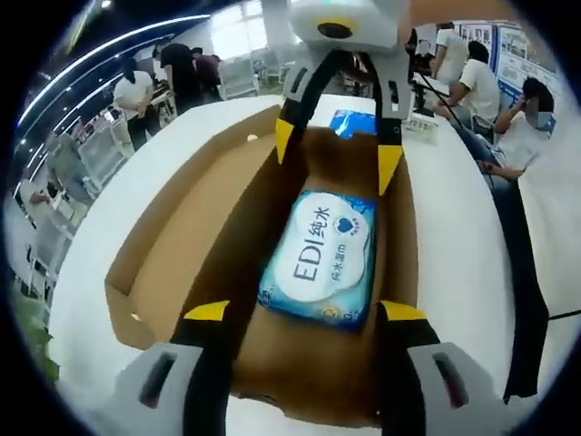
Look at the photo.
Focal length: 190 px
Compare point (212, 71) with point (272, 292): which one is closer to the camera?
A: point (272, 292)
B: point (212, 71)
A: point (272, 292)
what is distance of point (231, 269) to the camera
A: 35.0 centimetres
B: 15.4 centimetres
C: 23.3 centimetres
B: 15.4 centimetres
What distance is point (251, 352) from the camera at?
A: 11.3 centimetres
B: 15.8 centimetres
B: 15.8 centimetres
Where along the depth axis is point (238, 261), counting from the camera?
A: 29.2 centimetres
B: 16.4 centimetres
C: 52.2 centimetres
B: 16.4 centimetres
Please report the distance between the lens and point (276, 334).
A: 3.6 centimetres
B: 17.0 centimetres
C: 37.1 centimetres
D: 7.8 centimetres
B: 17.0 centimetres
